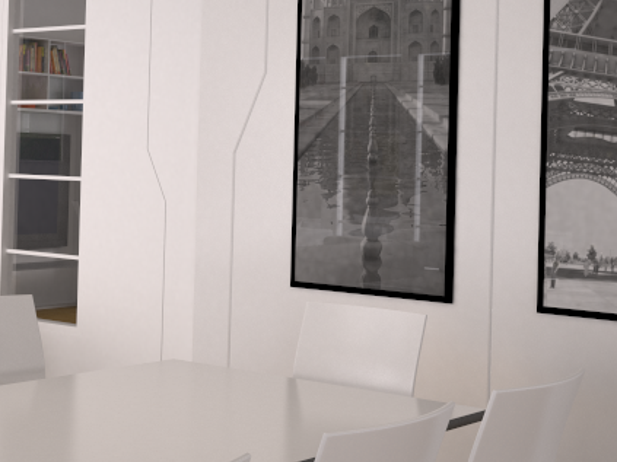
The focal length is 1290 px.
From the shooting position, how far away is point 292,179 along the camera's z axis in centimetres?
563

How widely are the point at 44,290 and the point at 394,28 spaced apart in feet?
8.57

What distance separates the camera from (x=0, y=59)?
274 inches

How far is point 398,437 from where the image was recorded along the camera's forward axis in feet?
8.38

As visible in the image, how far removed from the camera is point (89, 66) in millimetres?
6554

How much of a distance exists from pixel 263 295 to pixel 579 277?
1476mm

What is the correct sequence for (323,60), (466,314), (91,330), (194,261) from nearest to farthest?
(466,314), (323,60), (194,261), (91,330)

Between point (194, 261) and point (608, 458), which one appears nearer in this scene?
point (608, 458)

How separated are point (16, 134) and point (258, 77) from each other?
72.8 inches

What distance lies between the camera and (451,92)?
16.9 feet

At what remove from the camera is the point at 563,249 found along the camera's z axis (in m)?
4.91

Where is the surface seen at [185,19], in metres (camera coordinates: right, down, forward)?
(-0.59, -1.02, 6.17)

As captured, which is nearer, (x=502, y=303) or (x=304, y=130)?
(x=502, y=303)

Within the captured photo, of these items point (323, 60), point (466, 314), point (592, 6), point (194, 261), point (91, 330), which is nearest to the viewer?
point (592, 6)

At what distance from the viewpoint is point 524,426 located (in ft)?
10.1

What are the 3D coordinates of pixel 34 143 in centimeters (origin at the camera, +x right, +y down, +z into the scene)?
(-148, -47, 687)

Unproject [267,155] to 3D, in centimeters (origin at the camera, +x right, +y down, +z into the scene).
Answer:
(-18, -33, 571)

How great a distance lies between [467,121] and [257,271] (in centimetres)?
122

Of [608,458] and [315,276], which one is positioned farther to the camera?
[315,276]

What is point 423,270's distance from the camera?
5255 millimetres

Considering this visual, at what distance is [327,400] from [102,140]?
3.01 metres

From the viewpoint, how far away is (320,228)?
5535mm

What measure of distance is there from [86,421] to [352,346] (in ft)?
4.17
